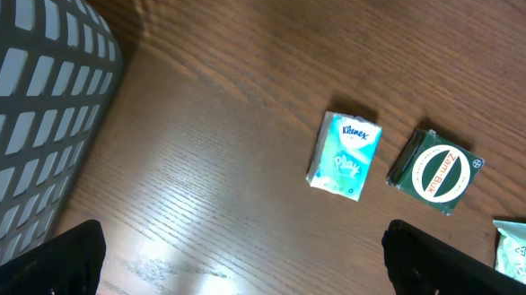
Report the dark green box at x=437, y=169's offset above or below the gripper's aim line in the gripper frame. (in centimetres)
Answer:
down by 8.0
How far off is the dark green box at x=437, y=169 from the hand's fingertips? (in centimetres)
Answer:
26.2
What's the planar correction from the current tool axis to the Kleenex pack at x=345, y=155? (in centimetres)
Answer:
right by 9.8, then down by 6.7
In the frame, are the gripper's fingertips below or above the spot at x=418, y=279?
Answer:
above
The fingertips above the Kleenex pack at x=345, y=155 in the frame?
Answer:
no
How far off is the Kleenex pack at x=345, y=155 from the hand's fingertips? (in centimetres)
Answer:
20.5
